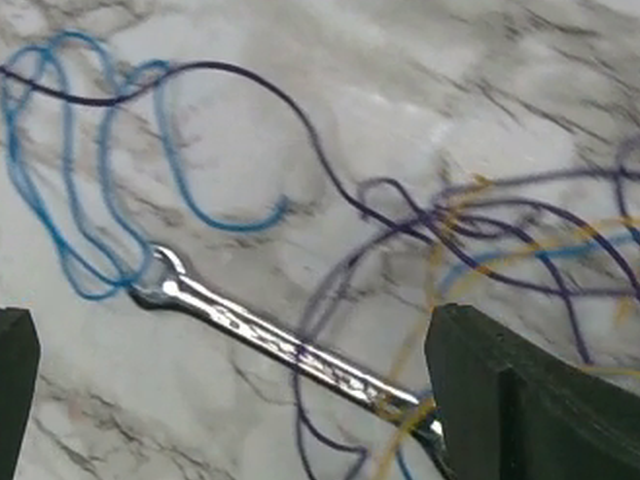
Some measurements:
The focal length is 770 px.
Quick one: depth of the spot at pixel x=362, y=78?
25.9 cm
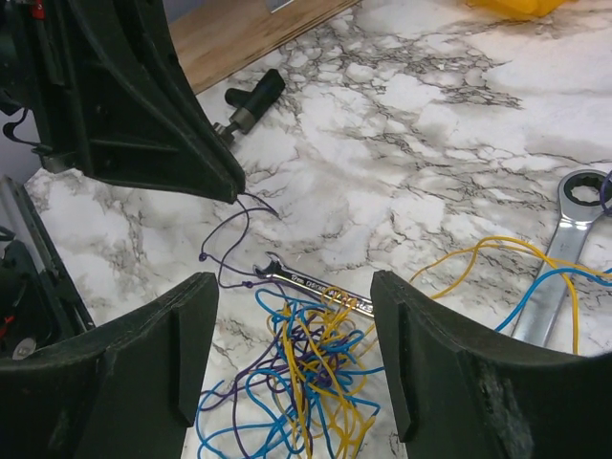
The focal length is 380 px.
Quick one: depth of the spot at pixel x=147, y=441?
8.5 cm
